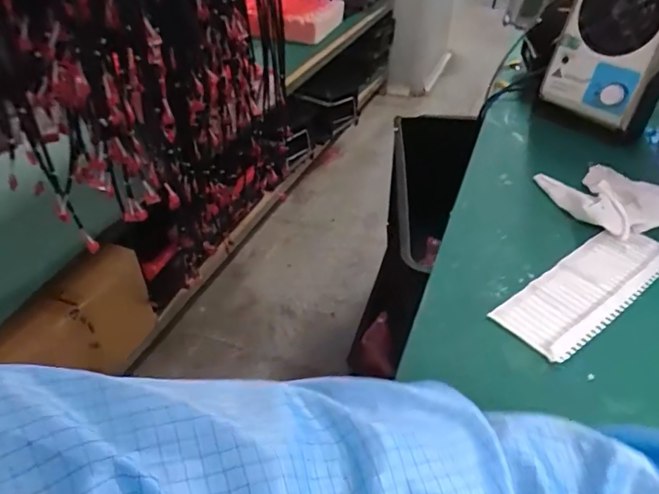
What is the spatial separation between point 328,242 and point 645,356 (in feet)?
4.647

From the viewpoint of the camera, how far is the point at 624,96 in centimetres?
78.5

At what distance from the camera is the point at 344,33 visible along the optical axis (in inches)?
88.44

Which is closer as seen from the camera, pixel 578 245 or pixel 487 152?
pixel 578 245

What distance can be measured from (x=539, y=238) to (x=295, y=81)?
4.589ft

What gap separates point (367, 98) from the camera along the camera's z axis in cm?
282.0

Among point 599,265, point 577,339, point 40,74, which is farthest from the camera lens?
point 40,74

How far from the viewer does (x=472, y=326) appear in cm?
51.2

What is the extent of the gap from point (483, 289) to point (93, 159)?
2.226ft

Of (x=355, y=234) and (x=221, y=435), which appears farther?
(x=355, y=234)

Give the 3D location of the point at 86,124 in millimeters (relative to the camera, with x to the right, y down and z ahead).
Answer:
(-385, -194, 850)

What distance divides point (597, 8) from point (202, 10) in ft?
2.384

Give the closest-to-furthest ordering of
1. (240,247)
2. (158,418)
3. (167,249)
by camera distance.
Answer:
(158,418), (167,249), (240,247)

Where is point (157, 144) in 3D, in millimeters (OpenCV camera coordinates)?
(-348, -207, 1078)

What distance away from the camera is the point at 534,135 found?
2.993ft

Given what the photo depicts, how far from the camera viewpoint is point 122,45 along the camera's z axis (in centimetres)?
85.1

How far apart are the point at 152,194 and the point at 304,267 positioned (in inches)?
32.89

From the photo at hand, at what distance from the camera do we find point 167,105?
104.4 cm

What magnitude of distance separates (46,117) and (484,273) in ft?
2.243

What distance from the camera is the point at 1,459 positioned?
0.122 metres

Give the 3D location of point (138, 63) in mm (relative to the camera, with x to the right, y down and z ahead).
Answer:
(-334, -321, 936)

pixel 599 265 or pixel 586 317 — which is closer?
pixel 586 317

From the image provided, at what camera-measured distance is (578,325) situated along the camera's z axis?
491 millimetres
